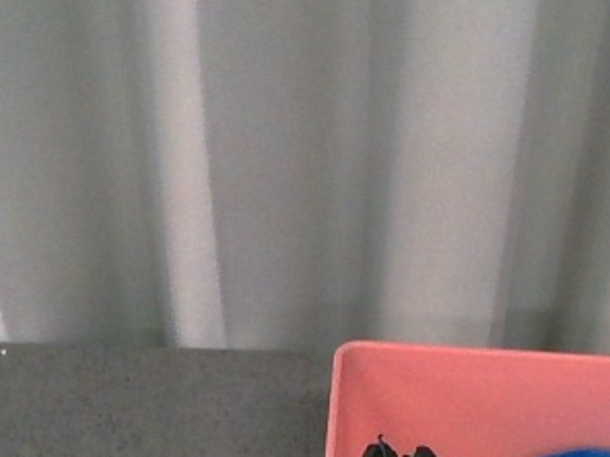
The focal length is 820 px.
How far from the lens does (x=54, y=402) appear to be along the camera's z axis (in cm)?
56.5

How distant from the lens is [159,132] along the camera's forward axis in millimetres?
553

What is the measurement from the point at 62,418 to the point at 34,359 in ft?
0.262

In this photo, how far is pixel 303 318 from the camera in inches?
24.70

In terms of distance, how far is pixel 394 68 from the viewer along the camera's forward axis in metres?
0.527

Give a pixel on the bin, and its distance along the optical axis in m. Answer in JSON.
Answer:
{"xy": [559, 390], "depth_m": 0.444}

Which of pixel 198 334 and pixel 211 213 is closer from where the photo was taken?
pixel 211 213

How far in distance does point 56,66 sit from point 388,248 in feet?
0.841

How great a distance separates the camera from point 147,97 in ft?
1.805

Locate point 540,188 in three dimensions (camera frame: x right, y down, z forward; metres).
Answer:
(0.164, -0.028, 0.574)

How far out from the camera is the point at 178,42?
51.3 centimetres

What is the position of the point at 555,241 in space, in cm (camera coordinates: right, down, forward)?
(18.4, 1.0, 60.2)

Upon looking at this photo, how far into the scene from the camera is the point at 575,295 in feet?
2.030

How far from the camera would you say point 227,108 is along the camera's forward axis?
531 millimetres

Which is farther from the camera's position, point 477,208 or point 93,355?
point 93,355

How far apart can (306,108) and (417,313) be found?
0.175 m

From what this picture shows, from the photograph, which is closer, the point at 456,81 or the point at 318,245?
the point at 456,81

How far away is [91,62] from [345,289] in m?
0.243
